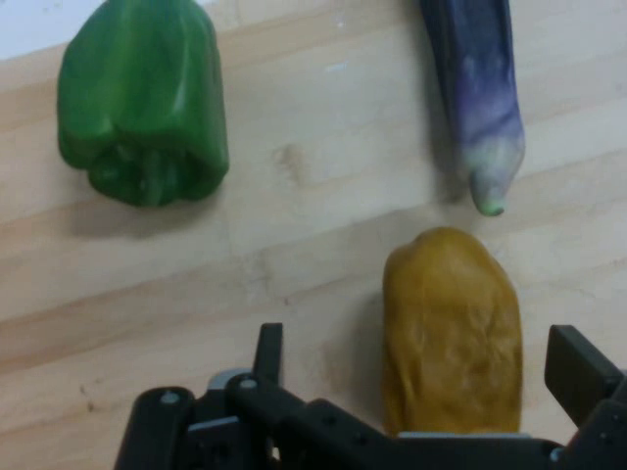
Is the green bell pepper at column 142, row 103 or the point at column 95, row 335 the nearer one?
the green bell pepper at column 142, row 103
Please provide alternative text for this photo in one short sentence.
A black robotic gripper is positioned near a green bell pepper, a purple eggplant and a brownish-yellow object on a light wooden surface.
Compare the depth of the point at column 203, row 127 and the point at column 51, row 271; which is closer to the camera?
the point at column 203, row 127
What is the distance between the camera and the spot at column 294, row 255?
roughly 0.271m
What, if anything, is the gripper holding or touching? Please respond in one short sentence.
The gripper does not appear to be holding anything, although a brownish-yellow object lies between its fingers.
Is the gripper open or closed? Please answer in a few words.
The gripper is open.
